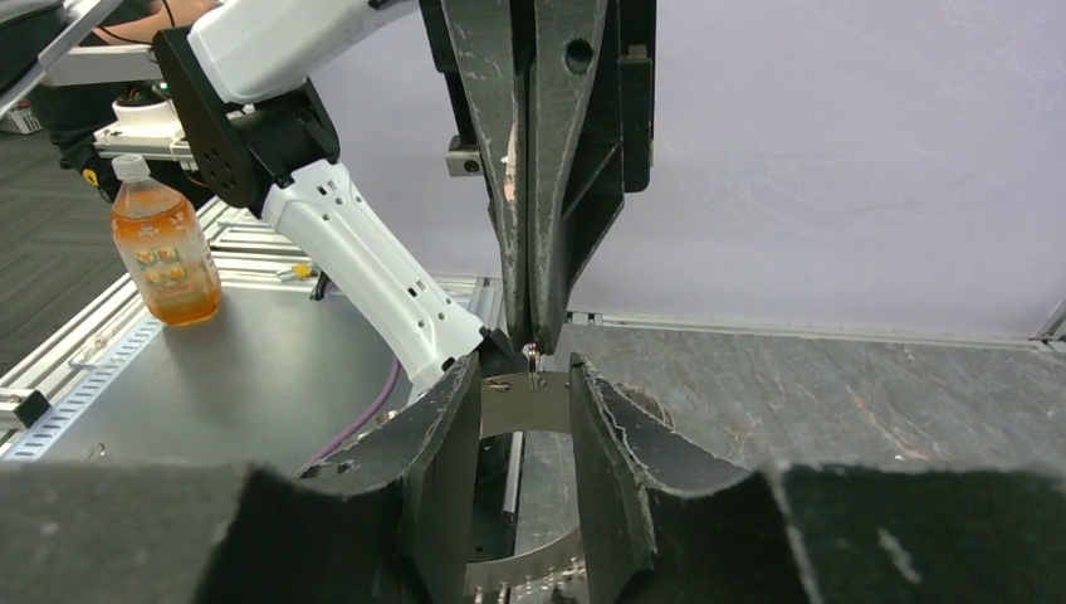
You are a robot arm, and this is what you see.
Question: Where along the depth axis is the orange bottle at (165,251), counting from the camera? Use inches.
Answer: Somewhere near 24.0 inches.

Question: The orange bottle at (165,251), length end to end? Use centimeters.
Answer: 20.3 centimeters end to end.

